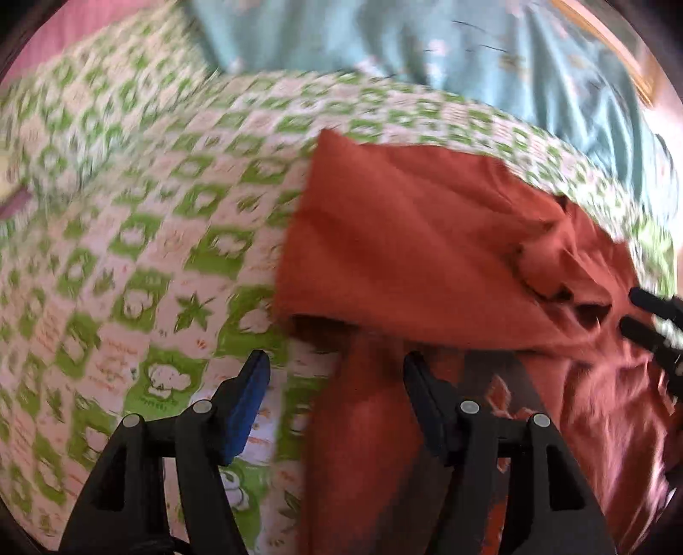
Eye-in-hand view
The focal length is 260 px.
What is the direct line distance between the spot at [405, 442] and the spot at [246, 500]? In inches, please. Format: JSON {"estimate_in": 3.3}
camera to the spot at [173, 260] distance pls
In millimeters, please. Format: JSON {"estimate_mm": 165}
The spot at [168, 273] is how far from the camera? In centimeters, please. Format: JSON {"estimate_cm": 15.8}
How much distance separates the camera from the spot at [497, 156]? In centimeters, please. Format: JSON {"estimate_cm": 30.0}
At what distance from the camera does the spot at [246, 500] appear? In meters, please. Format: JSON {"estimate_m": 0.091}
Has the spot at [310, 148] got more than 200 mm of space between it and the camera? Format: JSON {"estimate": true}
